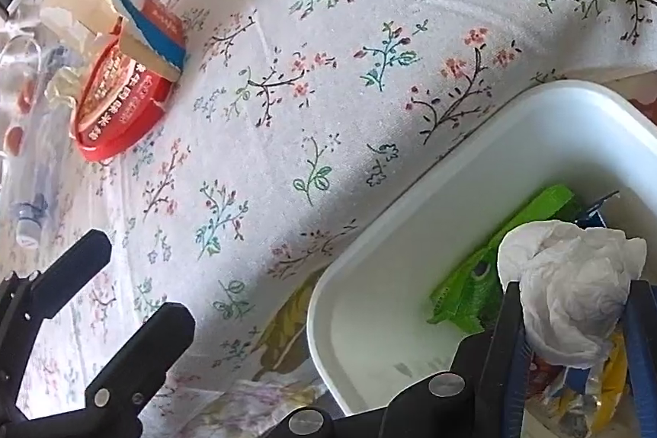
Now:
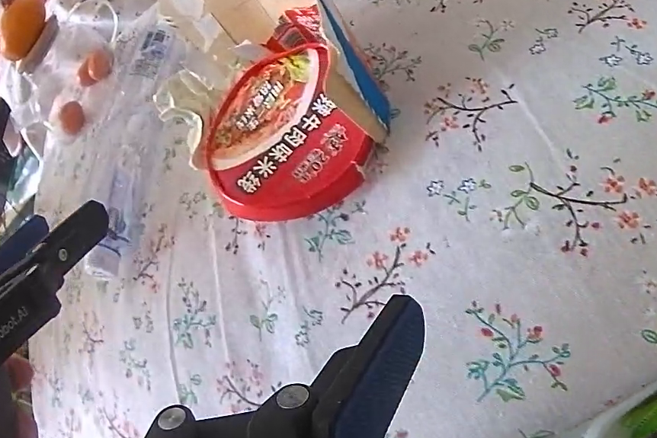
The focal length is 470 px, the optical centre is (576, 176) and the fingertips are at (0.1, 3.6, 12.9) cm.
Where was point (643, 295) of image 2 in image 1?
[299, 150]
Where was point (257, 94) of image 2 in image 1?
[106, 70]
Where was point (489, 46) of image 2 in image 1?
out of view
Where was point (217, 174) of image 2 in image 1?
[80, 135]
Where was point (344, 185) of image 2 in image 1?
[150, 118]
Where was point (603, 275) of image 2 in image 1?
[276, 139]
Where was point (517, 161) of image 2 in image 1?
[243, 67]
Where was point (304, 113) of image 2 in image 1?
[131, 74]
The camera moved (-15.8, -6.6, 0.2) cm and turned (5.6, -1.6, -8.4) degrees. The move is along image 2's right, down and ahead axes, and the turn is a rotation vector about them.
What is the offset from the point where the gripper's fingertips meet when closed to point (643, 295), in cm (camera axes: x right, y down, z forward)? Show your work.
In image 1: (299, 150)
Lens distortion: too large to triangulate
Depth: about 20.4 cm
Right of the camera: about 3.0 cm
Down from the camera: about 5.3 cm
Offset = (right, down, depth) - fingertips = (3.0, 5.3, 20.4) - (0.1, 3.6, 12.9) = (2.9, 1.7, 7.5) cm
Between the fingers? no
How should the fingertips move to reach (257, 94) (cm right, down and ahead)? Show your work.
In image 1: (106, 70)
Lens distortion: too large to triangulate
Depth: about 24.5 cm
Right of the camera: about -20.3 cm
Down from the camera: about -5.2 cm
Offset = (right, down, depth) - fingertips = (-20.3, -5.2, 24.5) - (0.1, 3.6, 12.9) = (-20.4, -8.8, 11.6) cm
Between the fingers? no
